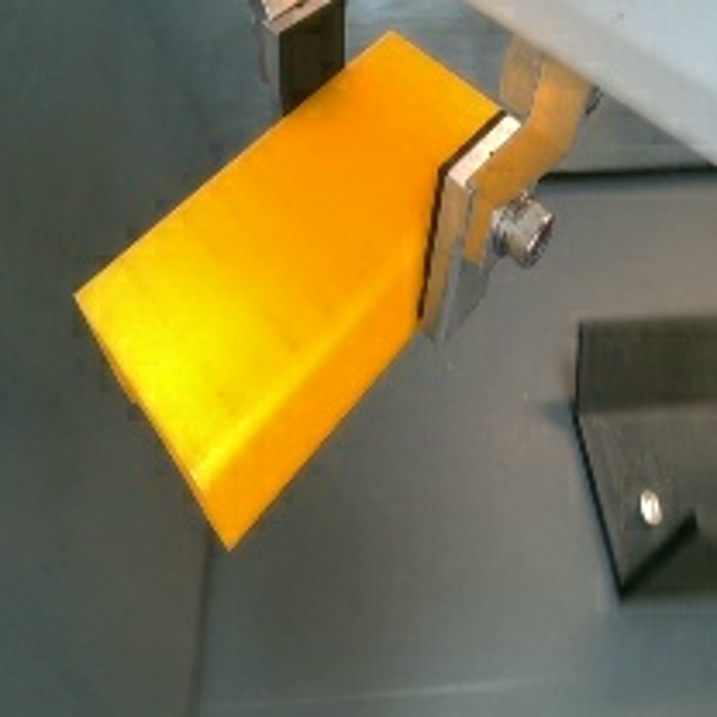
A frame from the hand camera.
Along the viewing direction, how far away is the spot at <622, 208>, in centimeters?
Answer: 39.1
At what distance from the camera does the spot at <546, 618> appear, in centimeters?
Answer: 27.0
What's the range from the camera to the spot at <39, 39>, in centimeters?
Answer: 28.3
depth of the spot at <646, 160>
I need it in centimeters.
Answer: 39.6
